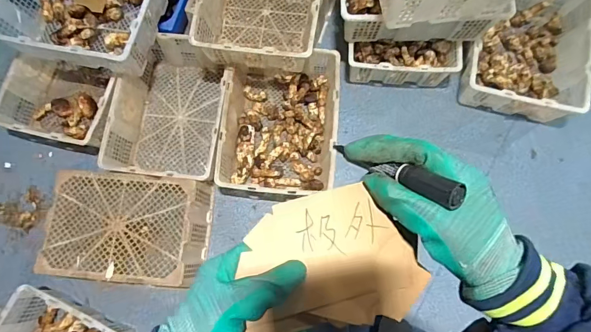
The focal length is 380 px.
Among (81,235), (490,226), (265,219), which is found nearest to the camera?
(490,226)

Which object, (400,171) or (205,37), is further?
(205,37)

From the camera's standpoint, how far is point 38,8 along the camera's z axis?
3.713ft

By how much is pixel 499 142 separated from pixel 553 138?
0.608 ft

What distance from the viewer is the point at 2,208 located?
1.18 m

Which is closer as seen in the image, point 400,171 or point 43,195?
point 400,171

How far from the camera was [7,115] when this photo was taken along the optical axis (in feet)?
3.79

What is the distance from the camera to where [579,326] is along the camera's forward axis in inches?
9.97

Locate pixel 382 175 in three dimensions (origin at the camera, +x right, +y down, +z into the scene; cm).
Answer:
(6.9, 0.7, 30.7)

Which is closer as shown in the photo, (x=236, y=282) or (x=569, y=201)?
(x=236, y=282)

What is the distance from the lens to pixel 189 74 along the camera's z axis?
1301mm

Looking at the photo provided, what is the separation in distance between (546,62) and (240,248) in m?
1.38

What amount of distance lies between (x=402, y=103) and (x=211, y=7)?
2.318ft

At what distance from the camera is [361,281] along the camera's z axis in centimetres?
30.1

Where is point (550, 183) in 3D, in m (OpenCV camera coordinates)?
(0.822, 0.056, 1.257)

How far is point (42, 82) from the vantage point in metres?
1.24

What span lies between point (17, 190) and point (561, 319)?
1465 millimetres

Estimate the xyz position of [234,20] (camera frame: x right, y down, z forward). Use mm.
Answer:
(-197, -465, 1182)

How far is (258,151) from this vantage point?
1240 mm

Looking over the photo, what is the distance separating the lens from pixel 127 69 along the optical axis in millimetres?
1153

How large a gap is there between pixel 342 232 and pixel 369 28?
906 mm

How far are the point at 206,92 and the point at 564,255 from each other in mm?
1268

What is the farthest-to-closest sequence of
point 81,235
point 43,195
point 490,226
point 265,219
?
point 43,195 → point 81,235 → point 265,219 → point 490,226
